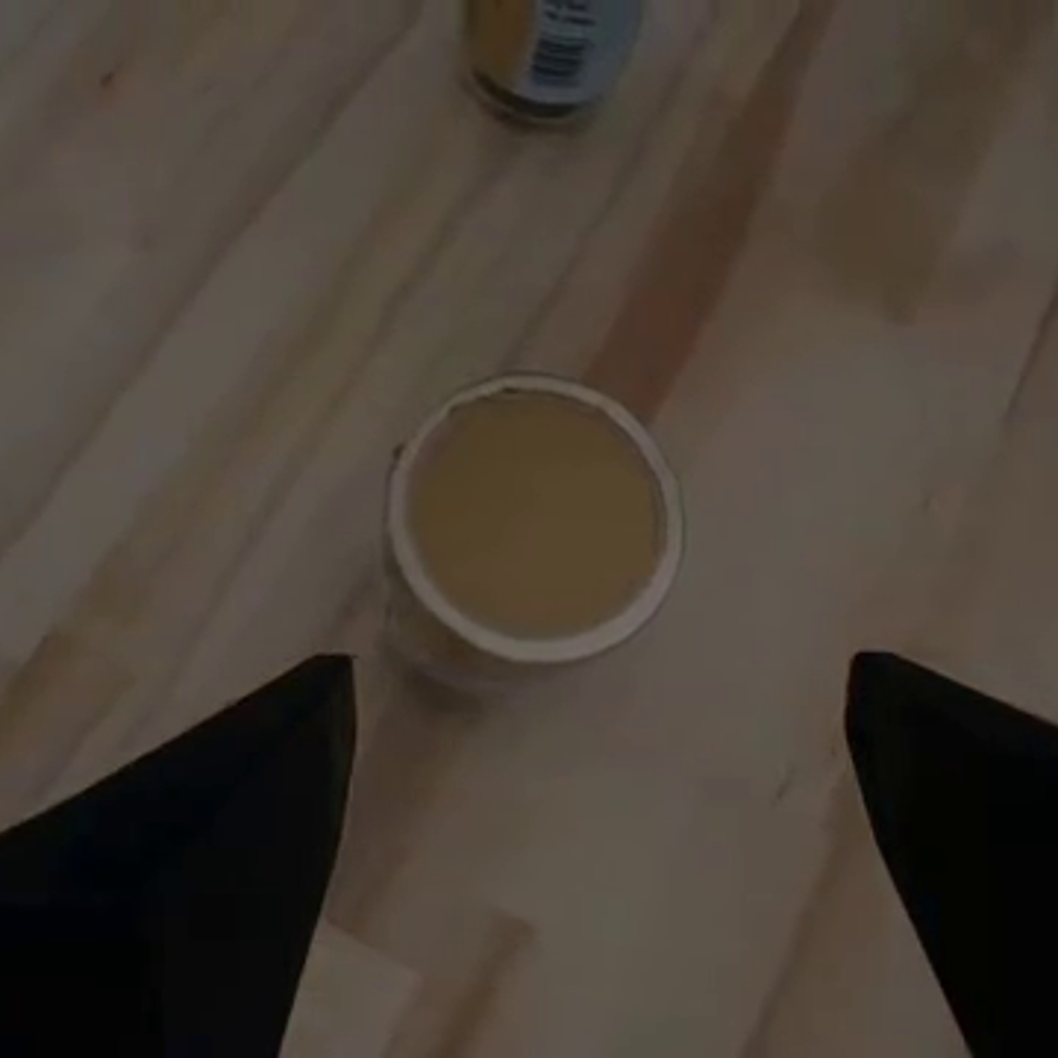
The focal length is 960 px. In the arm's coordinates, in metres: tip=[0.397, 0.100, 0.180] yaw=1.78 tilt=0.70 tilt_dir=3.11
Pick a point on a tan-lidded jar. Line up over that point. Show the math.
Tan-lidded jar: pixel (533, 495)
Where the gripper would land: (440, 800)
Offset right in the image ≈ 0.005 m
Offset up in the image ≈ 0.051 m
Image right, in the arm's axes = (cos(yaw), sin(yaw)) = (cos(1.78), sin(1.78)) = (-0.208, 0.978)
Image up, in the arm's axes = (-sin(yaw), cos(yaw)) = (-0.978, -0.208)
Move = offset right × image right + offset up × image up = 0.005 × (-0.208, 0.978) + 0.051 × (-0.978, -0.208) = (-0.051, -0.006) m
Goal = tip + move = (0.397, 0.100) + (-0.051, -0.006) = (0.346, 0.094) m
Length of the move = √((-0.051)² + (-0.006)²) = 0.051 m
Already lined up (within 0.02 m)? 0.051 ≥ 0.02, so no
